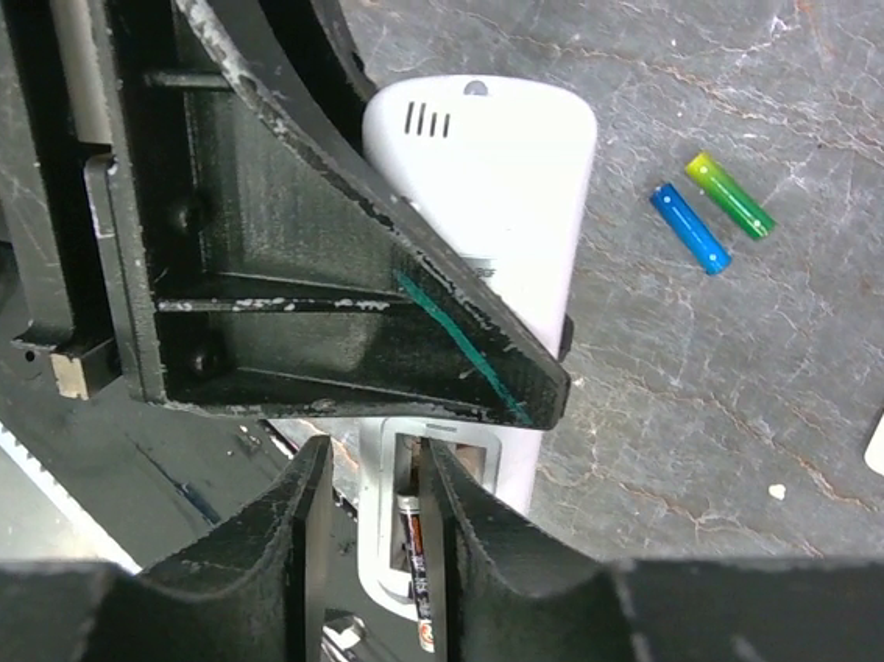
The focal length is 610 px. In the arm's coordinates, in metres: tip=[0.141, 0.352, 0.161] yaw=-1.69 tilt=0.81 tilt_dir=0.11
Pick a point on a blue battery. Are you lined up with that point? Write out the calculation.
Blue battery: at (668, 201)
Going straight down, the gripper lands at: (373, 449)
Error right in the picture ~ 0.094 m
Error up in the picture ~ 0.079 m
Picture right, in the arm's axes = (cos(yaw), sin(yaw)) = (cos(-1.69), sin(-1.69)) = (-0.119, -0.993)
Picture up, in the arm's axes = (-sin(yaw), cos(yaw)) = (0.993, -0.119)
Move = error right * picture right + error up * picture up = 0.094 * (-0.119, -0.993) + 0.079 * (0.993, -0.119) = (0.067, -0.103) m
Goal = tip + move = (0.141, 0.352) + (0.067, -0.103) = (0.208, 0.249) m
Distance to move = sqrt(0.067**2 + (-0.103)**2) = 0.123 m
Lined up (within 0.02 m)? 0.123 >= 0.02, so no
